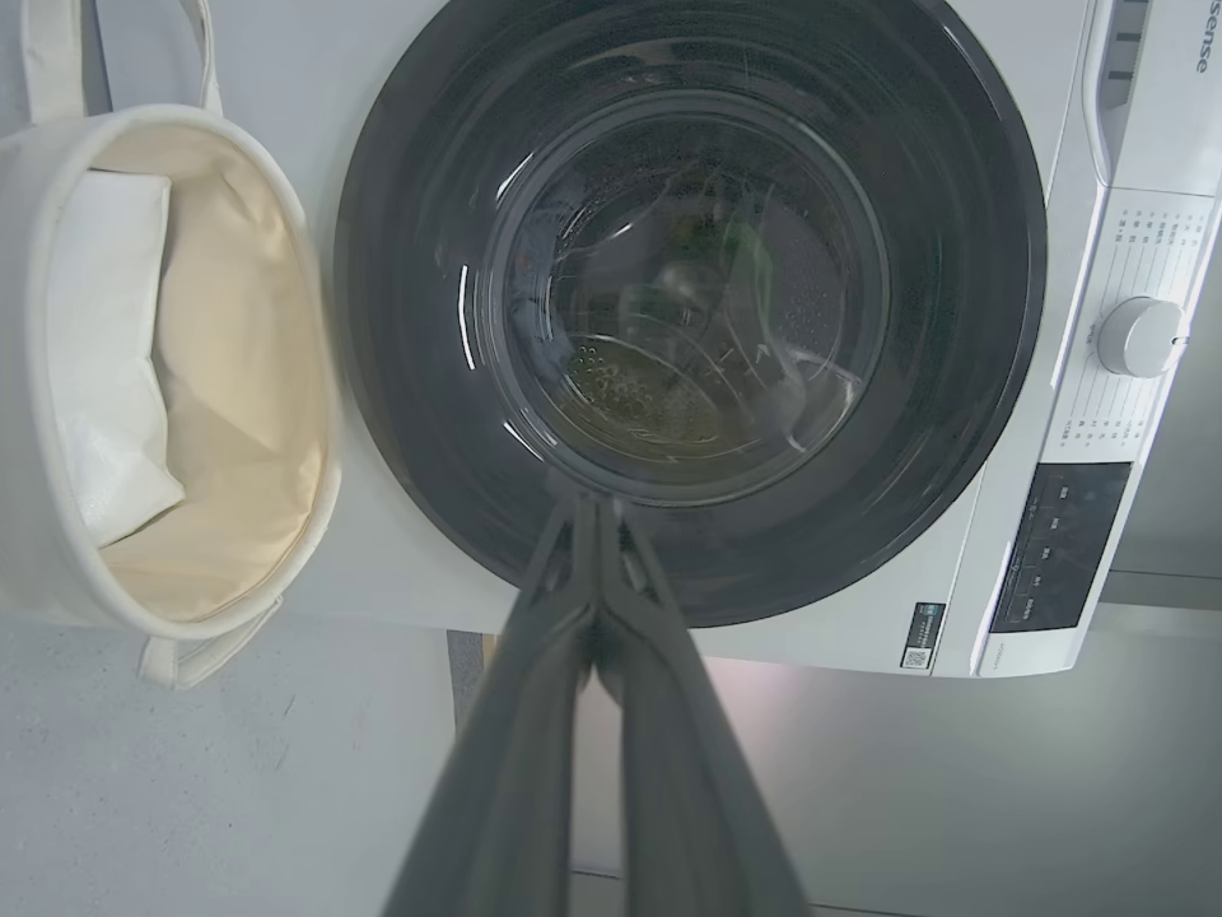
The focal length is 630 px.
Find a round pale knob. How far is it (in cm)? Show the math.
Location: (1137, 336)
Edge pixels: (1129, 374), (1144, 297)
Size in pixels = √((1144 - 1129)² + (374 - 297)²) = 78 px
Physical size ≈ 5.5 cm
Depth = focal length · physical size / size in pixels = 630 · 5.5 / 78 = 44.4 cm
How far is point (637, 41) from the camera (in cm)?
38.3
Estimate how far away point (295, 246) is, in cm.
40.4
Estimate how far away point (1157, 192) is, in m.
0.410
